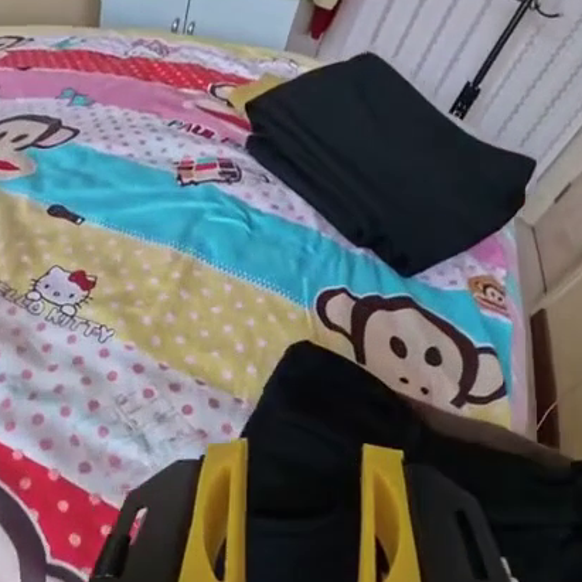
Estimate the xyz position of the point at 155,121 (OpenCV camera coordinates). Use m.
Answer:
(-0.189, -0.259, 0.569)

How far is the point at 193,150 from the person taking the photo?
0.533 m

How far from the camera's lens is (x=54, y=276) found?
34.3cm

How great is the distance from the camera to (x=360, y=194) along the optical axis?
1.578 ft

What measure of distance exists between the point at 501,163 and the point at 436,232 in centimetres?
18.3

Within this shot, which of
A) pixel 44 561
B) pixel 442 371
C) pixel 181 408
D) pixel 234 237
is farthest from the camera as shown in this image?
pixel 234 237

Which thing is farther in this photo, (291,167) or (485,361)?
(291,167)

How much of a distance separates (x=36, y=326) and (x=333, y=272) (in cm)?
29.1

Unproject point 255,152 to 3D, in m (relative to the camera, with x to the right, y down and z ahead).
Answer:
(-0.046, -0.189, 0.547)

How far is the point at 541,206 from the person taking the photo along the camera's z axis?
227.3cm

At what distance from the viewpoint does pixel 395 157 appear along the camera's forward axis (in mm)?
511

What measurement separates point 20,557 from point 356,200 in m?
0.470

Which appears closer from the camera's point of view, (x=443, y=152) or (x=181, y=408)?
(x=181, y=408)

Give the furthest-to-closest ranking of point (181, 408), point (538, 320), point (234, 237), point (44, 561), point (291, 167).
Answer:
point (538, 320)
point (291, 167)
point (234, 237)
point (181, 408)
point (44, 561)

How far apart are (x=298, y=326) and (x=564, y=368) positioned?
133.4 cm

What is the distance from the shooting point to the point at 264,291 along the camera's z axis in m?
0.393

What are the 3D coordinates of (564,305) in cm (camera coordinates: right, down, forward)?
(113.0, -3.3, 149.1)

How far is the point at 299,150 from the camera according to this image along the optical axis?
1.697 ft

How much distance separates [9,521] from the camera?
0.624ft

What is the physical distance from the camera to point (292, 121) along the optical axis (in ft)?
1.743

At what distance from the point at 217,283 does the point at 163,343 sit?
87 mm

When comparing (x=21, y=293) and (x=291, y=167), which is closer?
(x=21, y=293)

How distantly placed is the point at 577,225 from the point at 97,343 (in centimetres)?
219.8
